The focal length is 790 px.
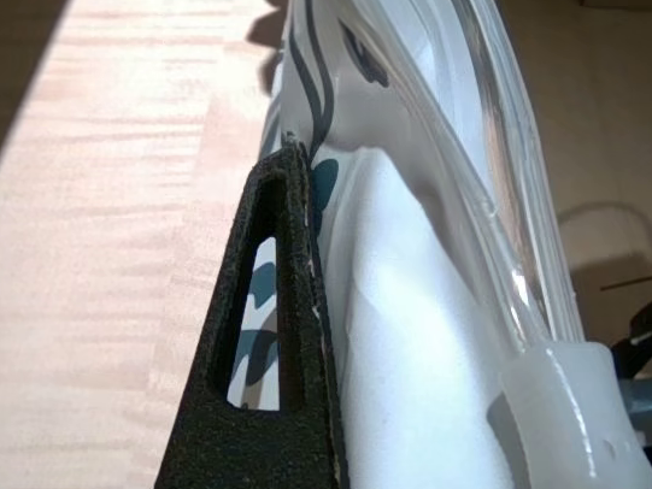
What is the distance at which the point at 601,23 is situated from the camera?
143.4 centimetres

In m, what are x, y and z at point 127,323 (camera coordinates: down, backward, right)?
(0.028, -0.271, -0.070)

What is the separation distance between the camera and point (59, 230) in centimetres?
29.3

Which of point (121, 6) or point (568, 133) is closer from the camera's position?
point (121, 6)

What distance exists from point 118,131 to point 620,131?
1.106 meters

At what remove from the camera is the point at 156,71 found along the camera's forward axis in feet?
1.141

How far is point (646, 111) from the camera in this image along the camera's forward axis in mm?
1313

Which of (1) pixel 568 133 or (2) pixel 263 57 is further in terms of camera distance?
(1) pixel 568 133

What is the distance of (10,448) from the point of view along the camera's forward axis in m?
0.241

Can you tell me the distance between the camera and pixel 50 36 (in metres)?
0.360

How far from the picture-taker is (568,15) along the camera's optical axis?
1442 millimetres

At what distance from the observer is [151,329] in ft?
0.886

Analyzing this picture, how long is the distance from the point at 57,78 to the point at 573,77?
115.4cm

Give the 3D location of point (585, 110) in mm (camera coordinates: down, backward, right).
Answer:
(-216, -1304, 410)

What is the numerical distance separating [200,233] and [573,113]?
1.114 metres

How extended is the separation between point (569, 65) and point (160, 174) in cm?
118.5
